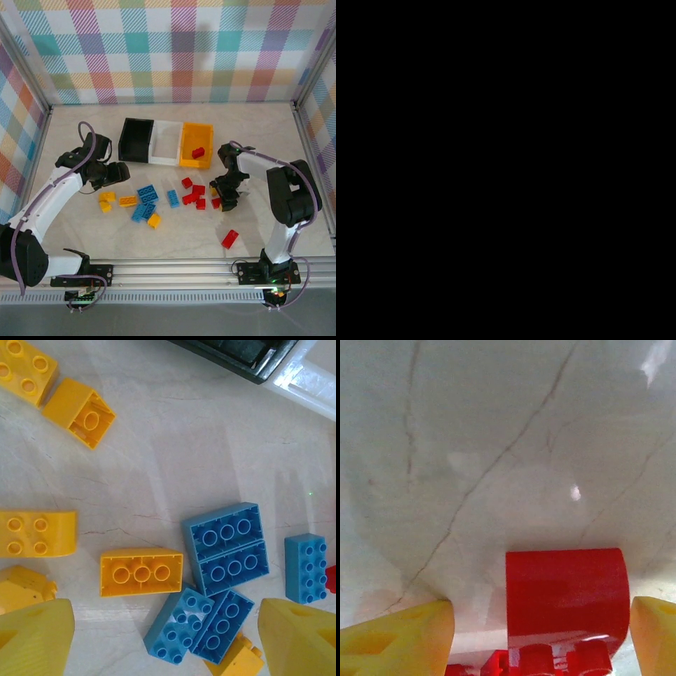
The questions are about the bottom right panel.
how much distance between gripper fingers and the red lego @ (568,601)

1.0 in, roughly.

